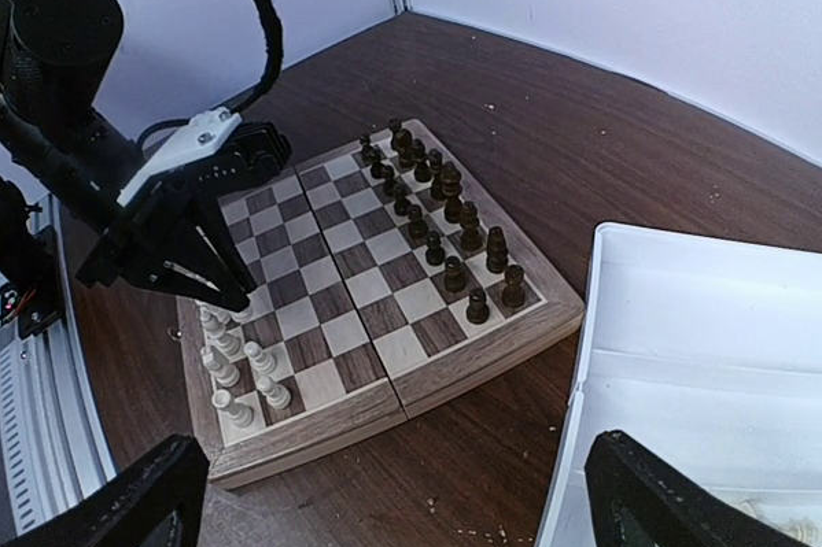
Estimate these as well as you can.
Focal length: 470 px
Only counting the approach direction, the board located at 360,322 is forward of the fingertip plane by 20.7 cm.
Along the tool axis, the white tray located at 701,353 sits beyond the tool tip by 14.9 cm.
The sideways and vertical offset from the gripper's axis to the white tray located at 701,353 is 22.0 cm right and 10.9 cm down.
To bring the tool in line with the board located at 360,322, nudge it left.
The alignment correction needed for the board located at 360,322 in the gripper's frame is 2.3 cm left and 11.1 cm down.
